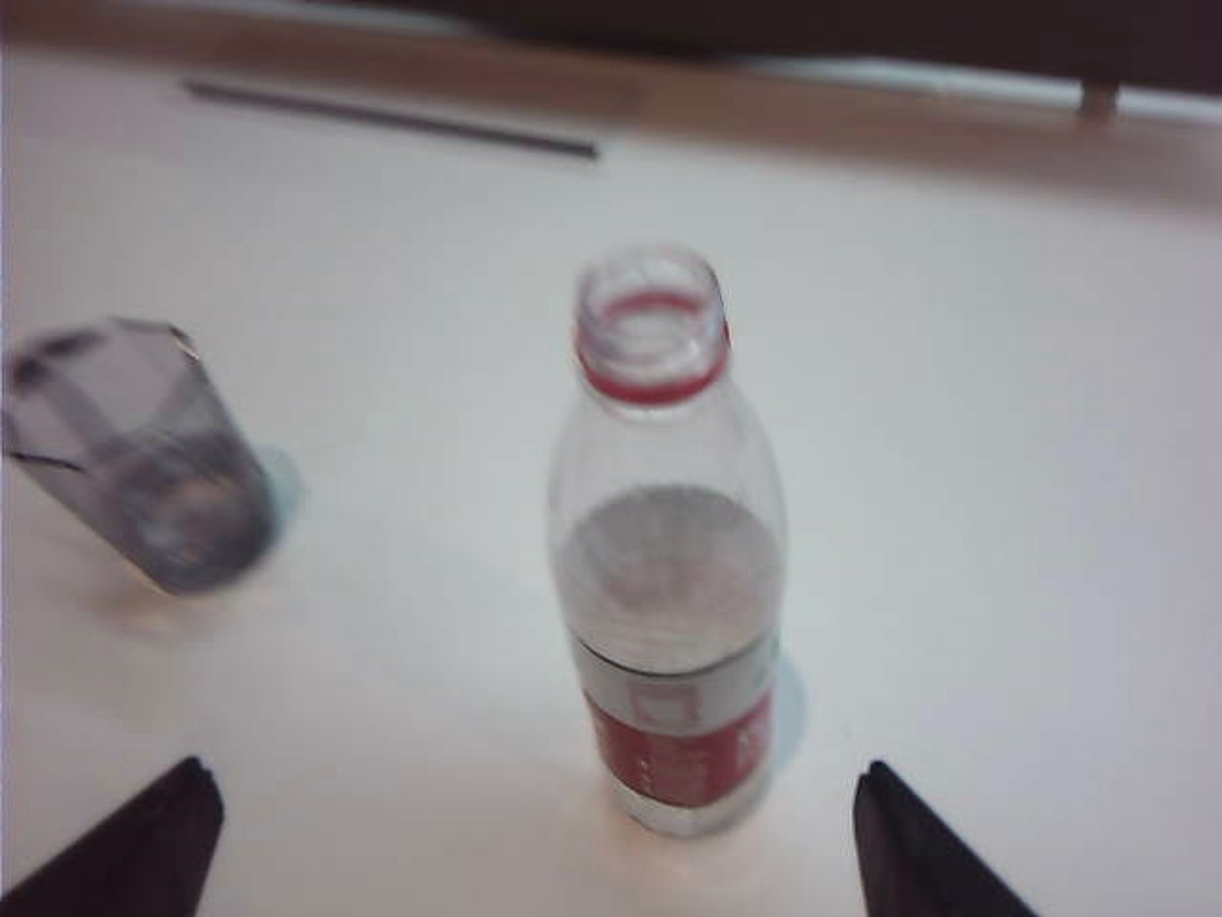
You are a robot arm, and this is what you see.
The nearer to the camera, of the bottle at (667, 574) and the mug at (144, 461), is the bottle.
The vector from the bottle at (667, 574) to the mug at (144, 461) has a length of 25 cm.
The object referred to as the mug at (144, 461) is roughly 13 cm long.
